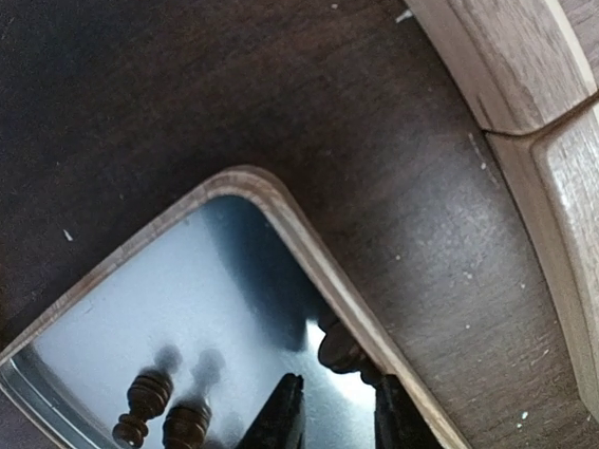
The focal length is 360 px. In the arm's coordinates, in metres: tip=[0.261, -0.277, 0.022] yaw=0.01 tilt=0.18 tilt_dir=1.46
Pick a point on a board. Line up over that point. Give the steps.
Board: at (534, 23)
Where the gripper would land: (339, 379)
Gap right in the image ≈ 0.037 m
Gap up in the image ≈ 0.095 m
Image right, in the arm's axes = (cos(yaw), sin(yaw)) = (cos(0.01), sin(0.01)) = (1.000, 0.010)
Image up, in the arm's axes = (-sin(yaw), cos(yaw)) = (-0.010, 1.000)
Move = gap right × image right + gap up × image up = 0.037 × (1.000, 0.010) + 0.095 × (-0.010, 1.000) = (0.036, 0.095) m
Goal = tip + move = (0.261, -0.277) + (0.036, 0.095) = (0.297, -0.182) m
Length of the move = √(0.036² + 0.095²) = 0.102 m
Lined up before the move (within 0.02 m)? 0.102 ≥ 0.02, so no
